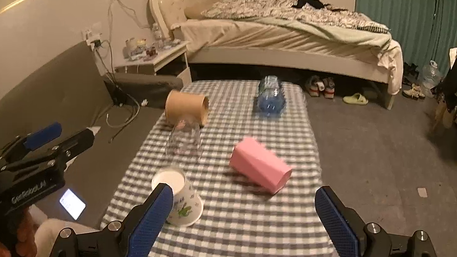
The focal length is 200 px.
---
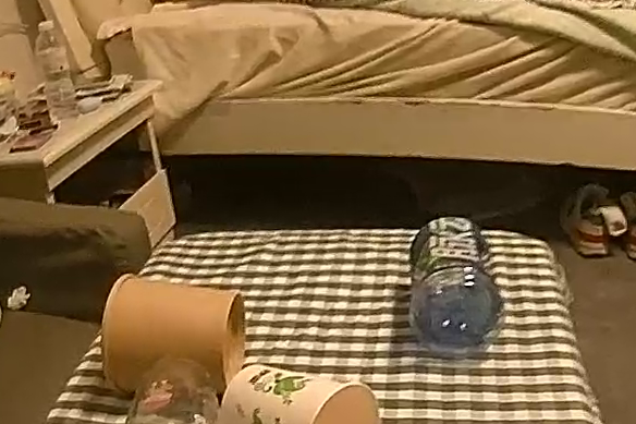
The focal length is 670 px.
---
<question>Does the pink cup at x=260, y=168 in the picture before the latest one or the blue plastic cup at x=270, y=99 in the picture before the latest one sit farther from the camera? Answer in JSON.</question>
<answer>{"answer": "blue plastic cup"}</answer>
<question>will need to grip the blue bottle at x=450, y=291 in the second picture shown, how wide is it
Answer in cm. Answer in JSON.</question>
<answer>{"answer_cm": 6.6}</answer>
